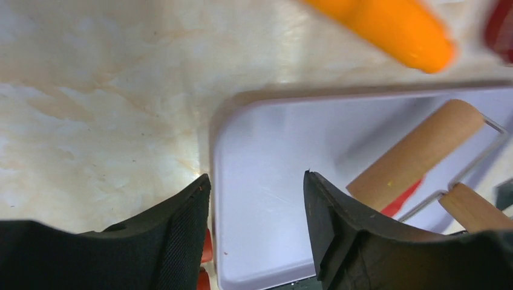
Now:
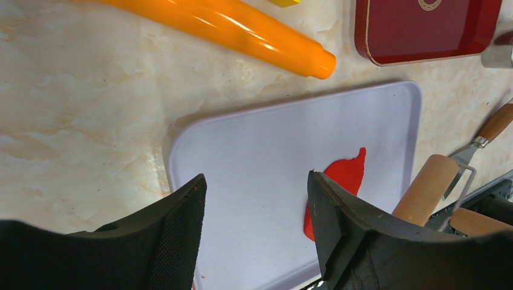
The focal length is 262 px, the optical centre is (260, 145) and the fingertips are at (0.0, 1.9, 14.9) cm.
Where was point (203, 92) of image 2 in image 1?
[274, 65]
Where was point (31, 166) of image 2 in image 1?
[62, 126]
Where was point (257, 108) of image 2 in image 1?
[331, 96]
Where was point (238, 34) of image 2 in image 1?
out of view
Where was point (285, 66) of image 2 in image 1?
[385, 46]
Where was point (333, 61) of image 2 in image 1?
[449, 51]
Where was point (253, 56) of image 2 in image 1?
[348, 26]
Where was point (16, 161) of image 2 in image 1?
[44, 118]
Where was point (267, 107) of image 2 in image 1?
[342, 97]
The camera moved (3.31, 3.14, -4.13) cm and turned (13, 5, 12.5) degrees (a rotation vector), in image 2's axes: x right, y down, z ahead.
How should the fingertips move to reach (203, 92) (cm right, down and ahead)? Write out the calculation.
Match in image 1: (274, 65)
Lens distortion: small
Without the rotation = (274, 65) rotated by (-13, -5, -12.5) degrees = (240, 128)
Parallax in x = 240 - 203 = 37 px
Pixels from centre = 240 - 260 = -20 px
Depth = (focal length · move right - pixels from centre · move ahead) / parallax = (262 · 3.31 - (-20) · (-4.13)) / 37 = (867.22 - 82.6) / 37 = 784.62 / 37 = 21.2 cm
Right of the camera = (x - centre x) · depth / focal length = (203 - 260) · 21.2 / 262 = -4.6 cm
Down from the camera = (y - centre y) · depth / focal length = (92 - 145) · 21.2 / 262 = -4.3 cm
From the fingertips = (right, down, depth) - fingertips = (-4.6, -4.3, 21.2) - (0.0, 1.9, 14.9) = (-4.6, -6.2, 6.3) cm
Between the fingers? no
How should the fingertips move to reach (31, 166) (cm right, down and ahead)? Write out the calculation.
Match in image 1: (62, 126)
Lens distortion: small
Without the rotation = (62, 126) rotated by (-13, -5, -12.5) degrees = (24, 237)
Parallax in y = 237 - 166 = 71 px
Pixels from centre = 237 - 145 = 92 px
Depth = (focal length · move down - pixels from centre · move ahead) / parallax = (262 · 3.14 - 92 · (-4.13)) / 71 = (822.68 - (-379.96)) / 71 = 1202.64 / 71 = 16.9 cm
Right of the camera ≈ -15.0 cm
Down from the camera ≈ 1.4 cm
From the fingertips = (right, down, depth) - fingertips = (-15.0, 1.4, 16.9) - (0.0, 1.9, 14.9) = (-15.0, -0.5, 2.0) cm
Between the fingers? no
